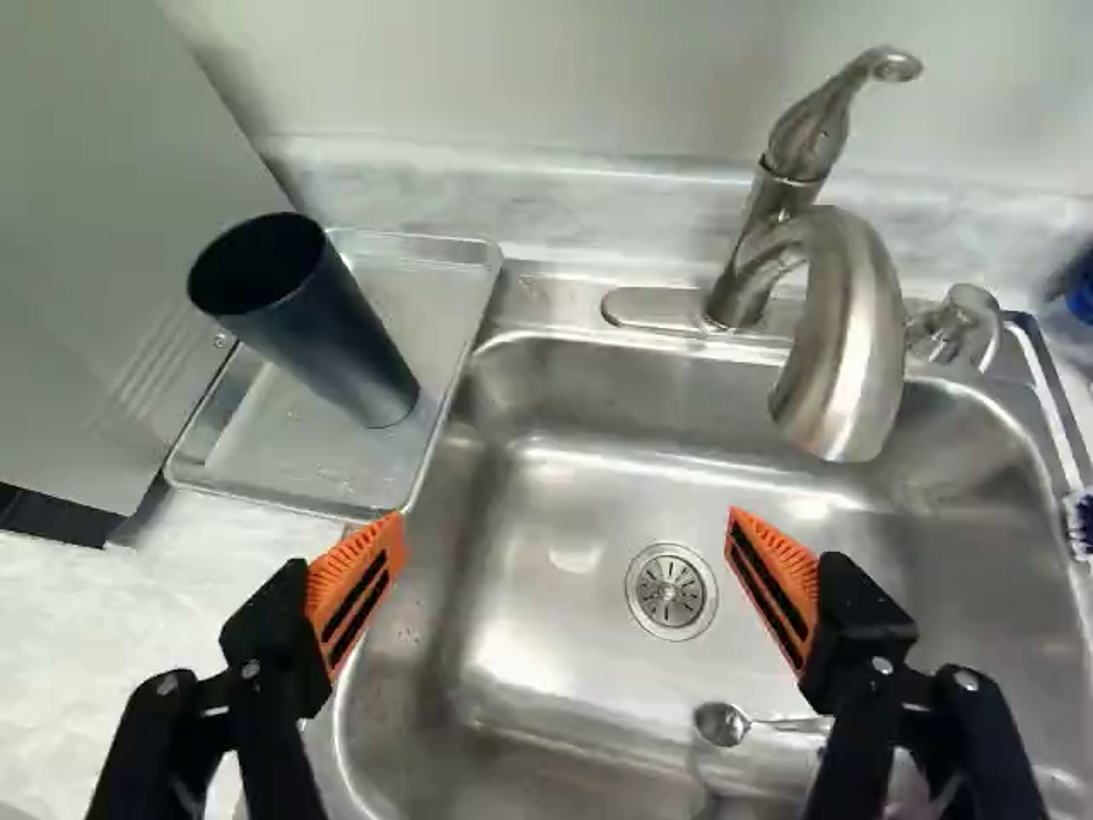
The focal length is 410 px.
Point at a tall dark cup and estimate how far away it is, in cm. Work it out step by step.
Location: (342, 333)
Edge pixels: (281, 366), (352, 275)
Apparent size = √((352 - 281)² + (366 - 275)²) = 115 px
True size ≈ 7.9 cm
Distance = focal length × true size / apparent size = 410 × 7.9 / 115 = 28.2 cm
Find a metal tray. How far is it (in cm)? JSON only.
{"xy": [282, 448], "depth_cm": 37.9}
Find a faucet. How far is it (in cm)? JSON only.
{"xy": [846, 333], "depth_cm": 17.0}
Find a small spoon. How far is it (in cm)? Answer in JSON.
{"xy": [721, 725], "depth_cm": 44.7}
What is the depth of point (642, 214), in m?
0.421
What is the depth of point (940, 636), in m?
0.405
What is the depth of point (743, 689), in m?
0.463
